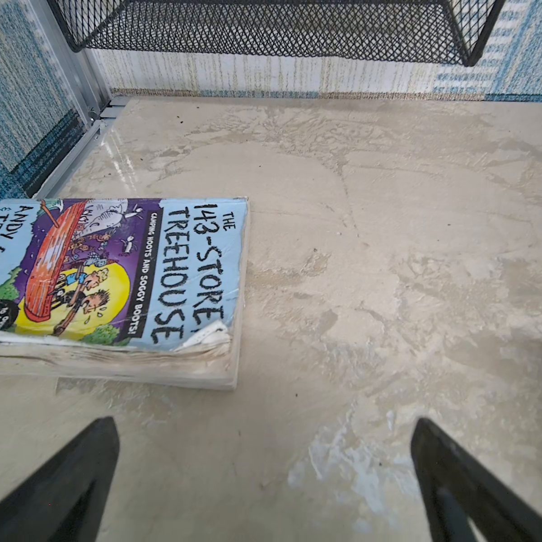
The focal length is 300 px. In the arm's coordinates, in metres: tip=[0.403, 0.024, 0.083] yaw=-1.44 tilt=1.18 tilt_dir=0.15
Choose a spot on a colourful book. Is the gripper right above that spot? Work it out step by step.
Colourful book: pixel (80, 277)
Going straight down, the gripper lands at: (263, 474)
Offset right in the image ~ -0.109 m
Offset up in the image ~ 0.092 m
Image right, in the arm's axes = (cos(yaw), sin(yaw)) = (cos(-1.44), sin(-1.44)) = (0.130, -0.991)
Image up, in the arm's axes = (-sin(yaw), cos(yaw)) = (0.991, 0.130)
Move = offset right * image right + offset up * image up = -0.109 * (0.130, -0.991) + 0.092 * (0.991, 0.130) = (0.077, 0.120) m
New position = tip + move = (0.403, 0.024) + (0.077, 0.120) = (0.480, 0.144) m
Distance to move = sqrt(0.077**2 + 0.120**2) = 0.143 m
Lined up (within 0.02 m)? 0.143 >= 0.02, so no
